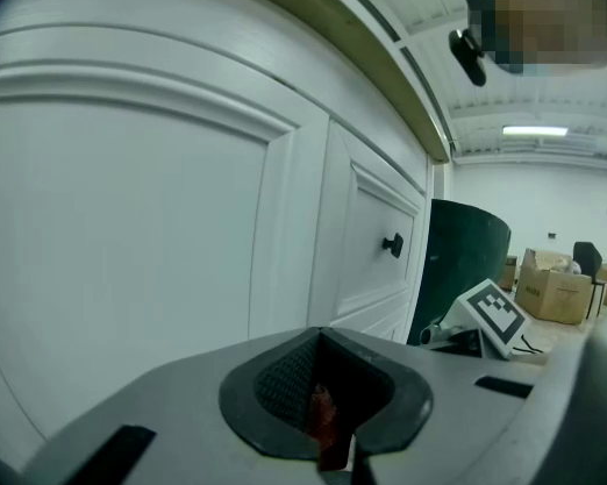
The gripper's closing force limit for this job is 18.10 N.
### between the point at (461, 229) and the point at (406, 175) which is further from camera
In terms of distance to the camera, between the point at (461, 229) and the point at (406, 175) the larger belongs to the point at (461, 229).

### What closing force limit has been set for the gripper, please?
The closing force limit is 18.10 N.

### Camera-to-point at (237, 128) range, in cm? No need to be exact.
The camera is separated from the point at (237, 128) by 9 cm.

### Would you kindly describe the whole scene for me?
White cabinetry with raised panels and a dark knob fills the left and middle of the view, with the grey and black gripper along the bottom. To the right are a dark green container, a tilted white object with a black-and-white square marker, cardboard boxes and a dark chair. A lit ceiling light and a pale wall can be seen in the background.

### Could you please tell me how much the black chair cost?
I'm sorry, but the photo can't tell me what the chair cost.

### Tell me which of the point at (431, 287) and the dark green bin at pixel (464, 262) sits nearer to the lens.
Between the point at (431, 287) and the dark green bin at pixel (464, 262), the one that comes first in depth is the dark green bin at pixel (464, 262).

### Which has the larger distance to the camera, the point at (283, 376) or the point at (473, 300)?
Measured from the camera, the farther of the point at (283, 376) and the point at (473, 300) is the point at (473, 300).

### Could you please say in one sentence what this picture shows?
It shows a close, wide-angle view of white panelled cabinetry beside a gripper, with a dark green container and cardboard boxes in the room beyond.

